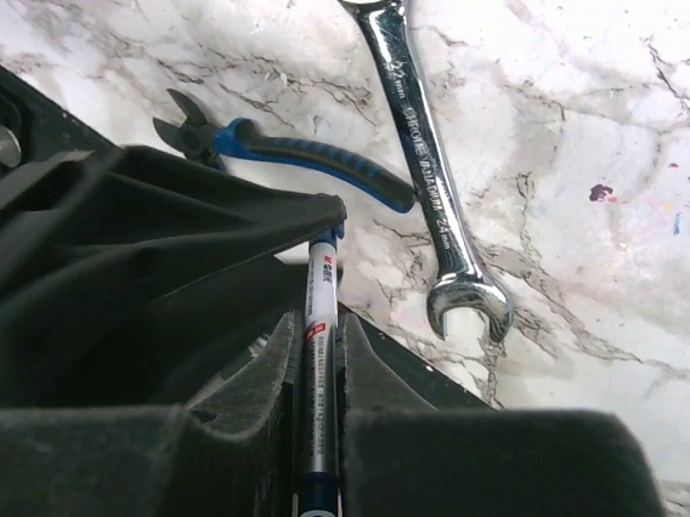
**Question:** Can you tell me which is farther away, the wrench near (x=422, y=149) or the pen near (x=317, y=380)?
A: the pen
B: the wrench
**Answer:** B

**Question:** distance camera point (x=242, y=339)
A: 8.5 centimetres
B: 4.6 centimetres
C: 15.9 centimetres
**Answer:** C

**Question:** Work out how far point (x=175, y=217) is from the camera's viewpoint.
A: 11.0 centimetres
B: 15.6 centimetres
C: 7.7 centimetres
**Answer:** B

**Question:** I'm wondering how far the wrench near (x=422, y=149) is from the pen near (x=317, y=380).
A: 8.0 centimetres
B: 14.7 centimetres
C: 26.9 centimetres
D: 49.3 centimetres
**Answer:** B

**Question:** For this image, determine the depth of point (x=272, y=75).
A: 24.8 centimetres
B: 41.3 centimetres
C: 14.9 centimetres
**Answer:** A

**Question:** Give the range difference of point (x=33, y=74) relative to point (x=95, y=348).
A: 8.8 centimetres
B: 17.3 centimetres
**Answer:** B

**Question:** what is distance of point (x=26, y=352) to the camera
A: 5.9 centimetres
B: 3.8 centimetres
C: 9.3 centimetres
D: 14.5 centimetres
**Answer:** C

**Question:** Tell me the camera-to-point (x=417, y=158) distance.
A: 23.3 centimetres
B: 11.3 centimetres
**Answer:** A

